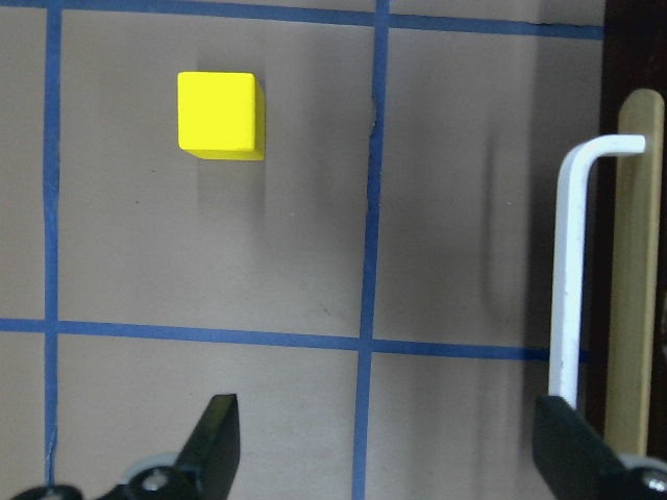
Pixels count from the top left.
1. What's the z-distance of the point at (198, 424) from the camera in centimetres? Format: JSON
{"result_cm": 12.3}
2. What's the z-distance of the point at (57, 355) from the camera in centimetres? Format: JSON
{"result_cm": 37.6}
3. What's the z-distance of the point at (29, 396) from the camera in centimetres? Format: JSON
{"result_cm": 37.8}
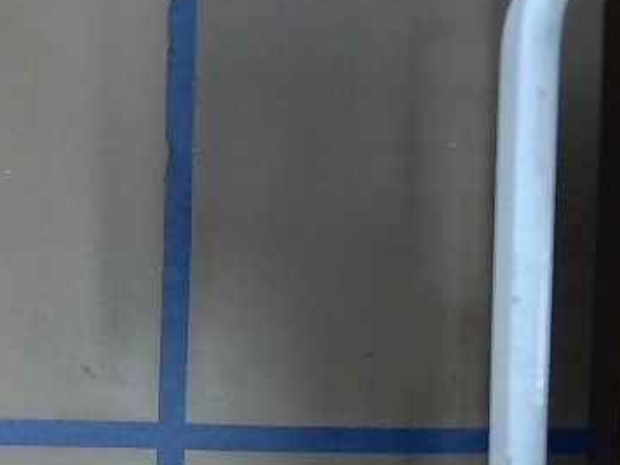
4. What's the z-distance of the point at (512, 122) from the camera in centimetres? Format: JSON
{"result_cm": 15.1}
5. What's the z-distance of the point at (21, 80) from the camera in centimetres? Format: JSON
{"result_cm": 29.7}
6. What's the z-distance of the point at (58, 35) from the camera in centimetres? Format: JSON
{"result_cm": 29.7}
